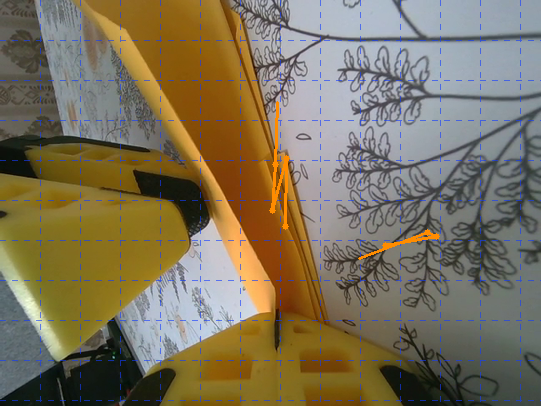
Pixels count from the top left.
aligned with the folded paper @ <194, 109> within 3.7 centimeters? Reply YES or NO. NO
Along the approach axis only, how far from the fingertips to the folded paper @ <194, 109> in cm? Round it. 2
